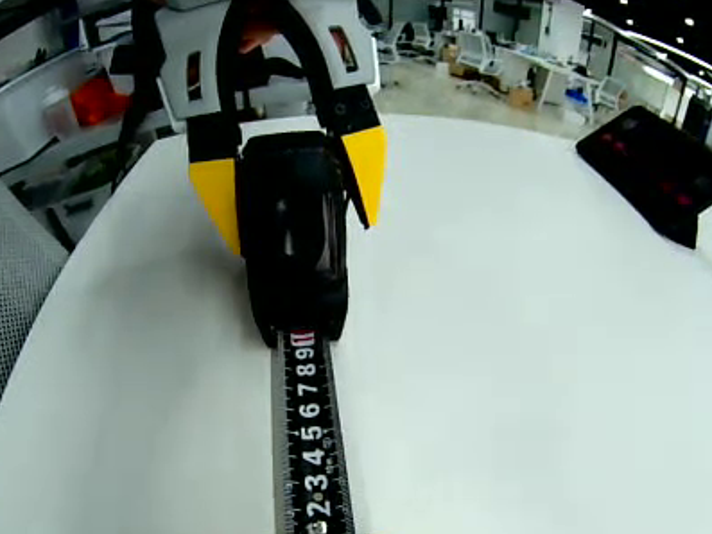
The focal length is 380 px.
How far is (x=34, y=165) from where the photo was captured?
88.5 centimetres

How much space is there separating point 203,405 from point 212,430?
0.014m

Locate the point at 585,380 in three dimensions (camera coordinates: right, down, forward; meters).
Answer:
(0.121, 0.052, 0.166)

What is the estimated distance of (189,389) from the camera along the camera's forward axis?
156 mm

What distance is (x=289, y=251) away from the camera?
0.157m

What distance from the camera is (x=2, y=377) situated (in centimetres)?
16.7

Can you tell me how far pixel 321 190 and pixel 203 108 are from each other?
69 millimetres

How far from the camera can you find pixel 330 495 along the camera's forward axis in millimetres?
110

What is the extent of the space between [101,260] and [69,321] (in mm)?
64

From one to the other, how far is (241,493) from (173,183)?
0.304m

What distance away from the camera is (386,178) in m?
0.317

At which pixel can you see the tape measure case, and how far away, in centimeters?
(293,228), 15.6 centimeters

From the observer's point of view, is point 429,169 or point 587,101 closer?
point 429,169

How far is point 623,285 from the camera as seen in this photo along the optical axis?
0.230 meters

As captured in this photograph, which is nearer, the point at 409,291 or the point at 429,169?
the point at 409,291

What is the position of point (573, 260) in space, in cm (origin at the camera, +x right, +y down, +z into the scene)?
(15.7, -1.2, 24.6)

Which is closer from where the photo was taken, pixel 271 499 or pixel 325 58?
pixel 271 499

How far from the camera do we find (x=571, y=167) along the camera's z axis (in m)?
0.401
